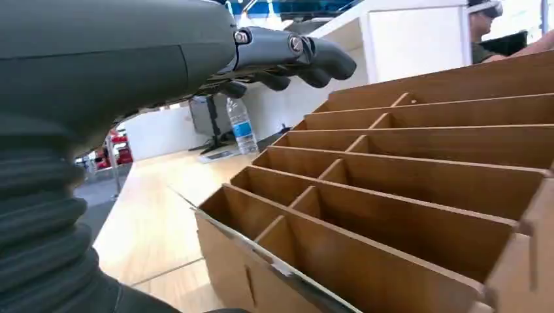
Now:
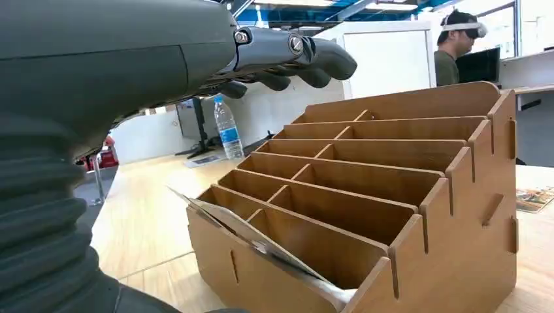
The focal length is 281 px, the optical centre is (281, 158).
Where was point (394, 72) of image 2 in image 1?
[424, 53]
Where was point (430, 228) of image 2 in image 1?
[539, 253]
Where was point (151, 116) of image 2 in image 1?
[165, 112]
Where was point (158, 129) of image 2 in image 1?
[172, 125]
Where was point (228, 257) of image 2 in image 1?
[243, 276]
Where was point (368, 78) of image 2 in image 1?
[396, 61]
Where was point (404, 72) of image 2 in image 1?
[436, 53]
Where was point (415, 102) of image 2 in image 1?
[473, 80]
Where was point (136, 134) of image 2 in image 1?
[150, 130]
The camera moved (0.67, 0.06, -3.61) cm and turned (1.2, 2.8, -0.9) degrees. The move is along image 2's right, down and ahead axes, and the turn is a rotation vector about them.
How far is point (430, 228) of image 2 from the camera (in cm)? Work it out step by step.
Same point in image 1: (539, 253)
Lens distortion: small
Corrected for the turn = (539, 253) rotated by (-1.2, -2.8, 0.9) degrees = (515, 259)
Disparity in x = 515 - 430 = 85 px
Pixels from centre = 515 - 281 = 234 px
Depth = (focal length × move right - pixels from centre × move ahead) / disparity = (281 × 0.67 - 234 × (-3.61)) / 85 = (188.27 - (-844.74)) / 85 = 1033.01 / 85 = 12.2 cm
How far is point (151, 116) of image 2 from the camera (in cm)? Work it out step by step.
Same point in image 1: (165, 112)
Lens distortion: small
Corrected for the turn = (165, 112) rotated by (-1.2, -2.8, 0.9) degrees = (150, 115)
Disparity in x = 150 - 151 = -1 px, too small to triangulate
Estimated depth ≈ 154.1 cm
